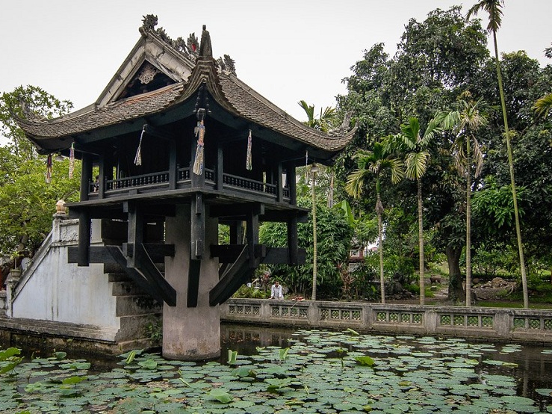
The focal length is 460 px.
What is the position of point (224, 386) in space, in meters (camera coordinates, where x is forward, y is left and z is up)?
(7.41, 0.84, -2.92)

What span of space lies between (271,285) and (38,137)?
1243cm

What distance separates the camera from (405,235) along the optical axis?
26.3 m

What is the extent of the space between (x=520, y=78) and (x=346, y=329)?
484 inches

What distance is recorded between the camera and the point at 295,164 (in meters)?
11.8

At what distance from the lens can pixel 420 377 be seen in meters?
7.98

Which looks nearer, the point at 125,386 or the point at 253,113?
the point at 125,386

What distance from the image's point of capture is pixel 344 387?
290 inches

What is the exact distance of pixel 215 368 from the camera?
891 centimetres

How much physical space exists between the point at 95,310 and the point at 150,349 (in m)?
1.79

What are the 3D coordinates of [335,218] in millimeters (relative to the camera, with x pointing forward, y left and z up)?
(20773, -2660, -524)

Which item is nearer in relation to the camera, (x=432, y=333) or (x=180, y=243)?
(x=180, y=243)

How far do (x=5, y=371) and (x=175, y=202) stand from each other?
4269 mm

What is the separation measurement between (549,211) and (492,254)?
1296 cm

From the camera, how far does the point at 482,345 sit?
1129cm

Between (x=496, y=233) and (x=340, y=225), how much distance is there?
6439mm

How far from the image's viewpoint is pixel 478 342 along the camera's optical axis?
1182 cm

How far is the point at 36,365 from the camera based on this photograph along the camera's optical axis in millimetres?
9230

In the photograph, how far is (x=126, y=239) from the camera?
1232 cm

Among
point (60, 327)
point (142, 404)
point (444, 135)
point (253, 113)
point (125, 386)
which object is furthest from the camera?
point (444, 135)

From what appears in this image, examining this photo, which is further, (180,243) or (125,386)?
(180,243)

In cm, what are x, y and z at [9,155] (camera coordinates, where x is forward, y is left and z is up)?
(1800, 1065, 207)

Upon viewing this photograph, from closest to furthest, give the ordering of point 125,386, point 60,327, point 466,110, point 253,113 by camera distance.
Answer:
point 125,386
point 253,113
point 60,327
point 466,110
